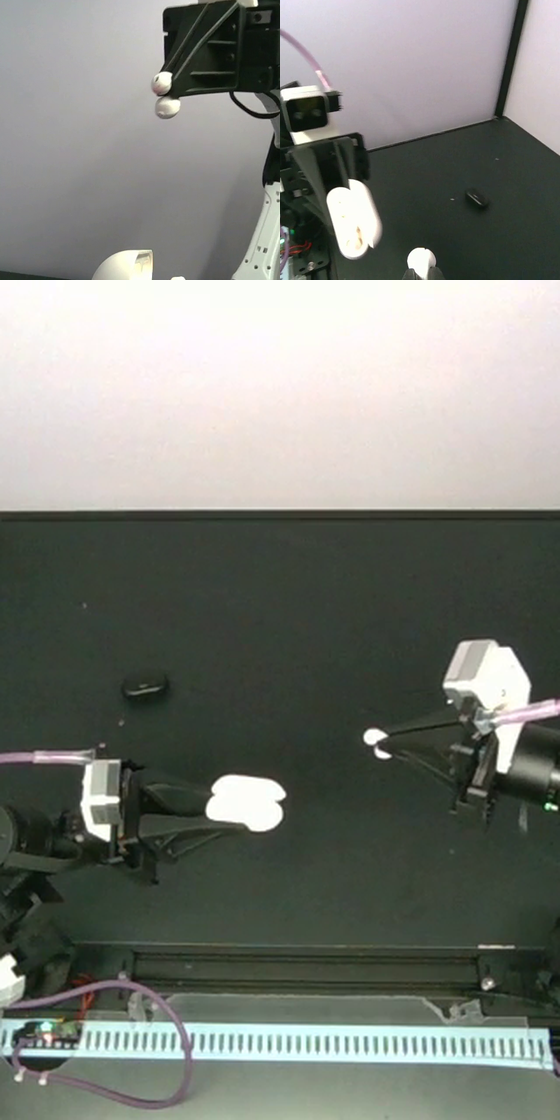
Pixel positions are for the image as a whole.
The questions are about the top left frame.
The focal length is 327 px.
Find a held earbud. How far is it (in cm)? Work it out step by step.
Location: (166, 108)
Opposite edges: (155, 107), (179, 107)
Span in the image = 179 − 155 = 24 px
Physical span ≈ 1.6 cm
Depth = focal length × physical span / span in the image = 327 × 1.6 / 24 = 21.8 cm
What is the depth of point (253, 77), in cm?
25.6
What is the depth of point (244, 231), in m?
0.77
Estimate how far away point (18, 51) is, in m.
0.77
